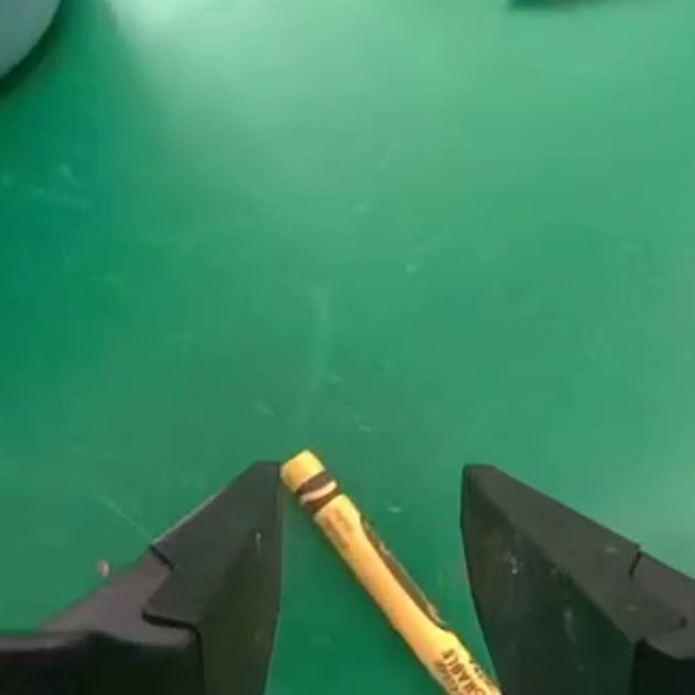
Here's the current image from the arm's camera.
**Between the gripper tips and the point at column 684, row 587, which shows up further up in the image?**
the gripper tips

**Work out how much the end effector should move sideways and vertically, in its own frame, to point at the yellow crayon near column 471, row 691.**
right by 2.1 cm, then down by 4.9 cm

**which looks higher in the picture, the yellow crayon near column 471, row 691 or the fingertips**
the fingertips

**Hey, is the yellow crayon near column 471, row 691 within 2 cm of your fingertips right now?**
nope

